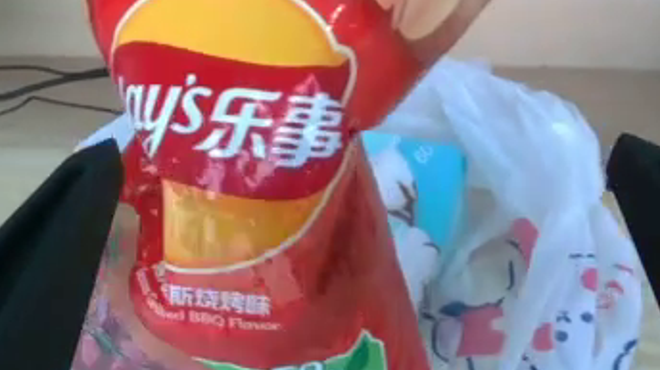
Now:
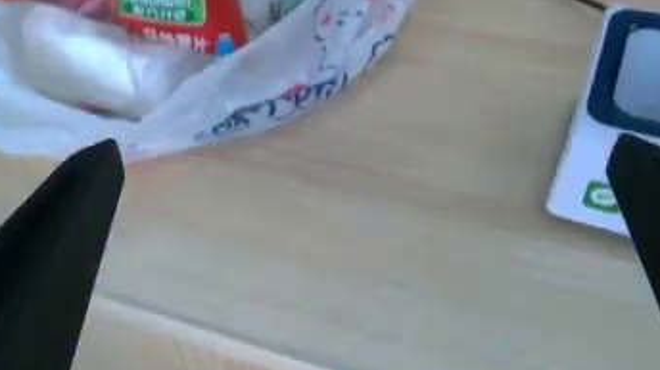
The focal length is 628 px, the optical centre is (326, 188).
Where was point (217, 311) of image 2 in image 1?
out of view
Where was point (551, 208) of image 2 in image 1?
out of view
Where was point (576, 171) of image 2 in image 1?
out of view
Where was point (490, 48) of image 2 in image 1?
out of view
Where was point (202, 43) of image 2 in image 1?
out of view
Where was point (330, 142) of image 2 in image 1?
out of view
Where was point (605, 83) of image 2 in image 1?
out of view
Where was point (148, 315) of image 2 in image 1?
out of view
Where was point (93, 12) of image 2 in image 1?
out of view
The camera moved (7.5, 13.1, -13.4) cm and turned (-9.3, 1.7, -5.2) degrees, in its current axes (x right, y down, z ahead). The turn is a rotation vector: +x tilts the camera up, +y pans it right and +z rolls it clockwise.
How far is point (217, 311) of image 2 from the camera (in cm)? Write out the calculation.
In image 1: out of view, so can't triangulate
Depth by eye ≈ 30.3 cm
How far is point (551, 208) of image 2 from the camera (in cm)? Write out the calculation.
In image 1: out of view, so can't triangulate
Depth by eye ≈ 32.7 cm
